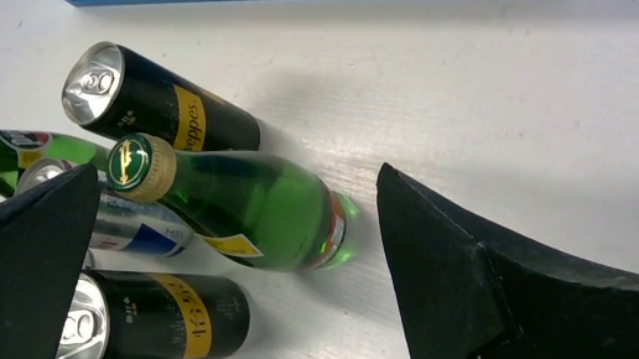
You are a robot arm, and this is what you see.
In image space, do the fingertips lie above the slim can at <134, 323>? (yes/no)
Yes.
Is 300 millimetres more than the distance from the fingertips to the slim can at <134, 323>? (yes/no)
Yes.
